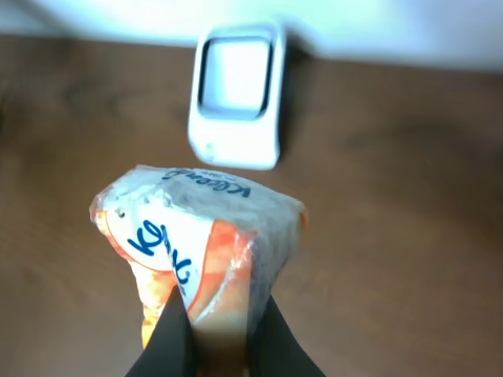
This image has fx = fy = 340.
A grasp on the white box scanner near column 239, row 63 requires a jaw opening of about 0.087 m.
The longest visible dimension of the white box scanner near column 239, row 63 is 0.139 m.
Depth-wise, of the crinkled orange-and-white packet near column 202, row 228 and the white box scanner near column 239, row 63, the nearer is the crinkled orange-and-white packet.
